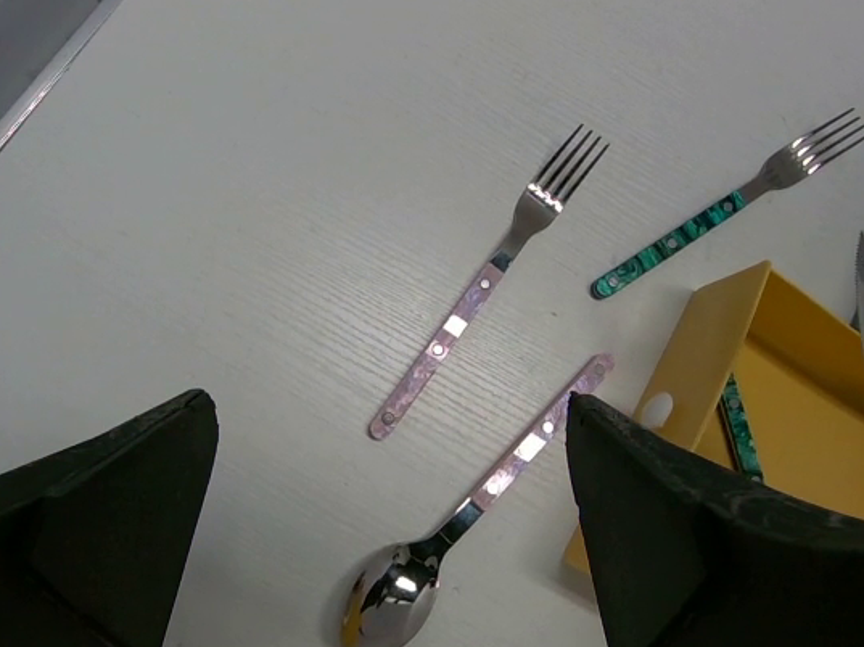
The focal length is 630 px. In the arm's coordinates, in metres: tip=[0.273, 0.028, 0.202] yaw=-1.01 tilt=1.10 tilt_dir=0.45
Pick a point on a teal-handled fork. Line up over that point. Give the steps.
Teal-handled fork: pixel (829, 140)
Where the gripper would land: (328, 438)
Offset right in the picture: about 0.326 m
Offset up in the picture: about 0.200 m
Picture right, in the arm's axes = (cos(yaw), sin(yaw)) = (cos(-1.01), sin(-1.01)) = (0.532, -0.847)
Picture up, in the arm's axes = (-sin(yaw), cos(yaw)) = (0.847, 0.532)
Move = offset right * picture right + offset up * picture up = 0.326 * (0.532, -0.847) + 0.200 * (0.847, 0.532) = (0.343, -0.170) m
Goal = tip + move = (0.273, 0.028) + (0.343, -0.170) = (0.616, -0.142) m
Length of the move = sqrt(0.343^2 + (-0.170)^2) = 0.383 m
Lined up before the move (within 0.02 m)? 0.383 >= 0.02, so no
